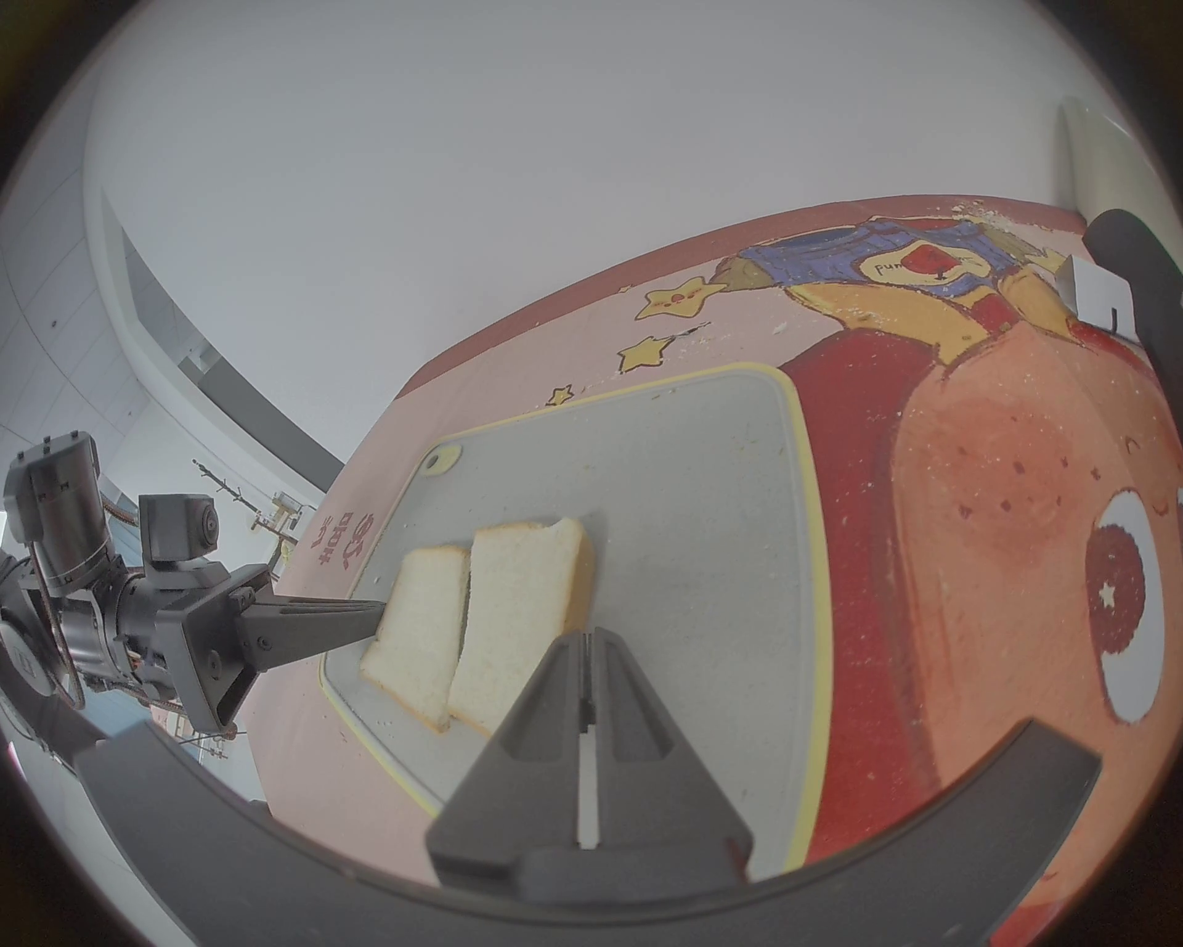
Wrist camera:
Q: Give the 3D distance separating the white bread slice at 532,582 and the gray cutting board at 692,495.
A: 0.062 m
